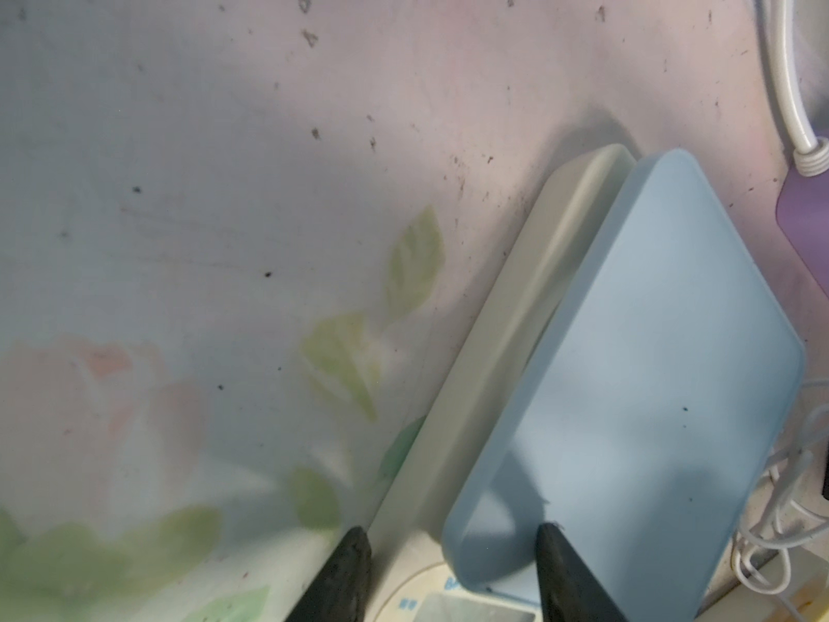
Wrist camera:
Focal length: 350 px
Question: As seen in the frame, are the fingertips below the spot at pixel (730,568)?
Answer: No.

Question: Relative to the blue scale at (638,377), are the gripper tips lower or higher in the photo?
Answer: In the photo, the gripper tips appear lower than the blue scale at (638,377).

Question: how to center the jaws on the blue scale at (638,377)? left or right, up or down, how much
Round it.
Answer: It needs 6 centimetres right and 3 centimetres up.

